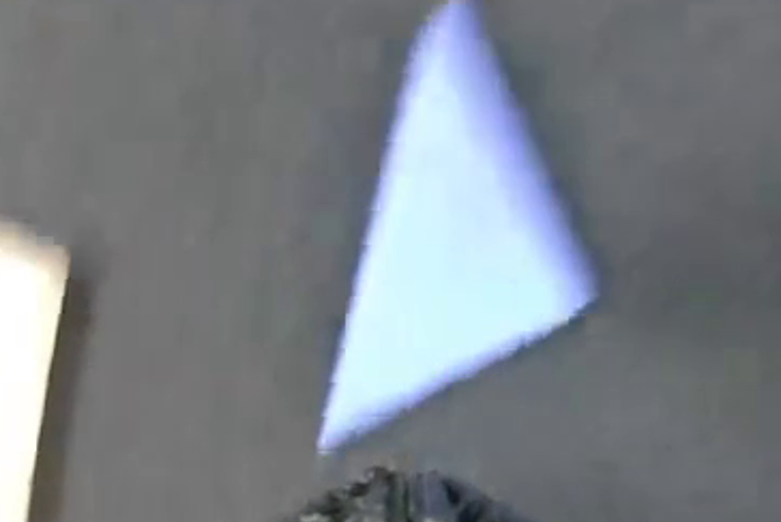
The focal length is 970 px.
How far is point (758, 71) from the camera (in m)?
0.137
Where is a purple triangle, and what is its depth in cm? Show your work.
Pixel: (460, 230)
Opposite edges: (371, 214), (592, 266)
Size in the image = √((592 - 371)² + (266 - 214)²) = 227 px
Physical size ≈ 3.5 cm
Distance from the camera = focal length · physical size / size in the image = 970 · 3.5 / 227 = 15.0 cm
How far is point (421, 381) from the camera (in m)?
0.160
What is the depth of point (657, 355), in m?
0.158
